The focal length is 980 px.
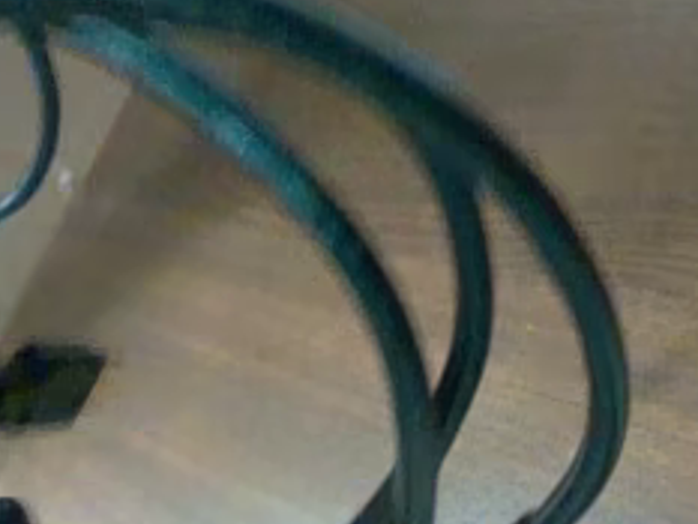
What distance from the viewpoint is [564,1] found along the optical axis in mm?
592

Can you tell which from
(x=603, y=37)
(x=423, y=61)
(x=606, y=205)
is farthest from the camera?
(x=423, y=61)

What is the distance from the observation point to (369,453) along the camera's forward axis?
1.834 ft

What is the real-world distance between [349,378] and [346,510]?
8.1 centimetres

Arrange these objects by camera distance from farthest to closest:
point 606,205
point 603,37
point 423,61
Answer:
point 423,61 > point 603,37 > point 606,205

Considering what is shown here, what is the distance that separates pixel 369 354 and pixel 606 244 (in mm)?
171

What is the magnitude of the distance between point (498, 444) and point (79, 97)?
27.60 inches

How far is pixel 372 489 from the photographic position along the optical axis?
0.547 metres

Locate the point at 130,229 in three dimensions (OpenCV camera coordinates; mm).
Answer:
(-190, -31, 918)

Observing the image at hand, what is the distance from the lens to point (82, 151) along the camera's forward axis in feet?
3.448

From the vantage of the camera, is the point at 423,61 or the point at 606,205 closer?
the point at 606,205

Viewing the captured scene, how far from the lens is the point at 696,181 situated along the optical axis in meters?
0.459

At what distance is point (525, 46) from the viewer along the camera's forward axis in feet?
1.983

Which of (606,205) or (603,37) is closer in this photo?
(606,205)

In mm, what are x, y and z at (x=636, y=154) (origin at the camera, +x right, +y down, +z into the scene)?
(152, -57, 496)

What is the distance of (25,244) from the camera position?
3.396 feet

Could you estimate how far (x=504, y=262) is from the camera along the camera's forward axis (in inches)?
21.23

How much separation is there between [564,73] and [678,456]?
0.251 m

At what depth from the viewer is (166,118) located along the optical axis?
965 millimetres

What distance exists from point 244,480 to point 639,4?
38.0 cm

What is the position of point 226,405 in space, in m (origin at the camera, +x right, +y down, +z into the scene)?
(-0.078, 0.096, 0.688)

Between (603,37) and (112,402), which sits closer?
(603,37)

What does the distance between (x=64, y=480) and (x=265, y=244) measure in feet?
0.828
